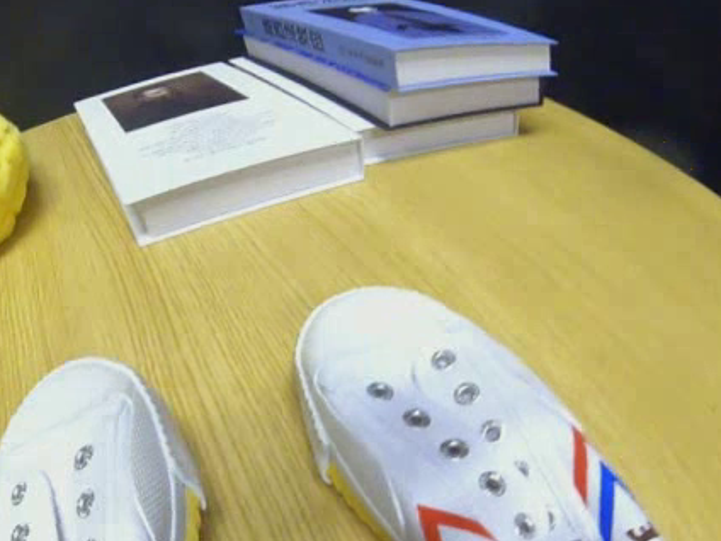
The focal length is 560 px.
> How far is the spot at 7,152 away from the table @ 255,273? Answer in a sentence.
The straight-line distance between the spot at 7,152 and the table @ 255,273 is 205 millimetres.
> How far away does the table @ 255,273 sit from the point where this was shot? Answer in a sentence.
In camera coordinates, the table @ 255,273 has a depth of 316 millimetres.
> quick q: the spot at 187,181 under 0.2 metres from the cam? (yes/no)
No
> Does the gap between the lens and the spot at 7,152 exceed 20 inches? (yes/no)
No
